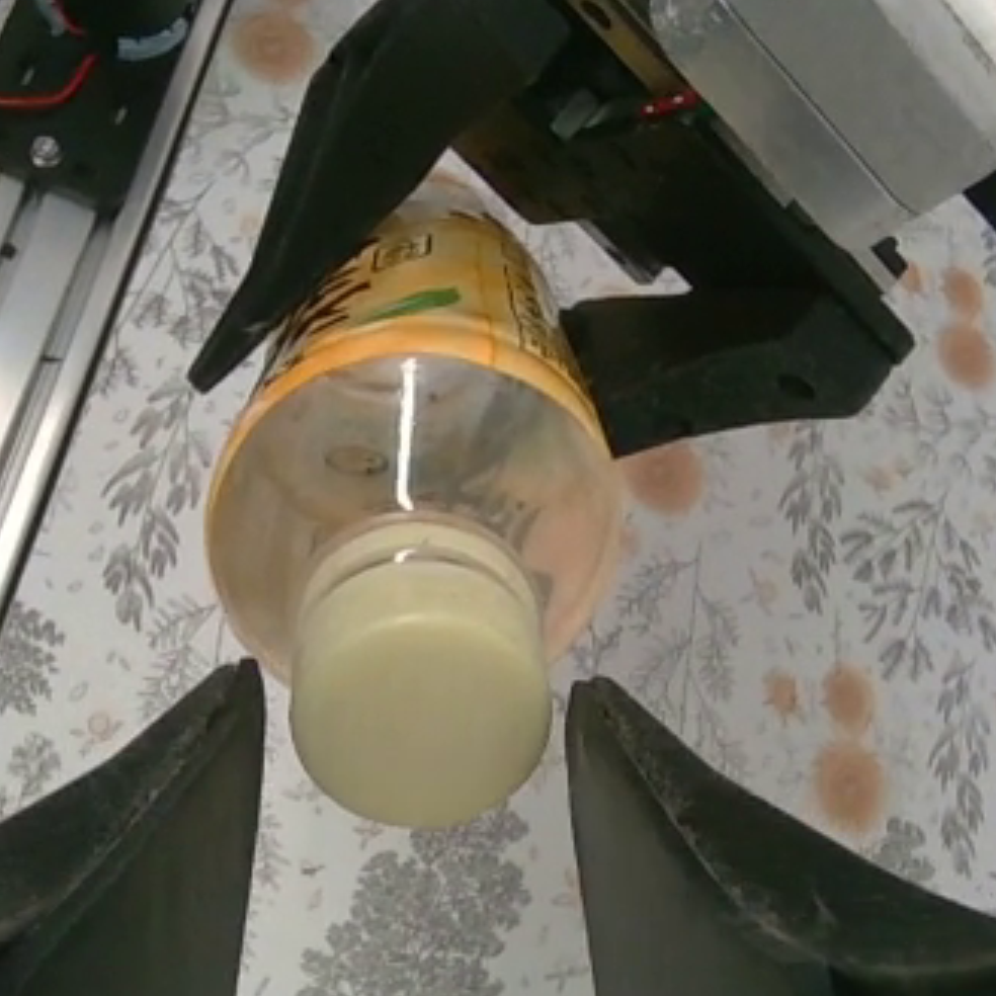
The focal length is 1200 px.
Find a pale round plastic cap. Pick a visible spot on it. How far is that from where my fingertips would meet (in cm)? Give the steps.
Where the fingertips would meet: pixel (413, 702), depth: about 14.9 cm
Pale round plastic cap: pixel (417, 712), depth: about 12.9 cm
Ahead = object depth - fingertip depth = 12.9 - 14.9 = -2.0 cm
Right of the fingertips: about 0.1 cm
Down from the fingertips: about -0.1 cm
Total distance = sqrt(ahead^2 + right^2 + down^2) = sqrt((-2.0)^2 + 0.1^2 + (-0.1)^2) = 2.0 cm
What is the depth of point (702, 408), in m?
0.23
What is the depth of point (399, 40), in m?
0.19
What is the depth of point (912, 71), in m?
0.13
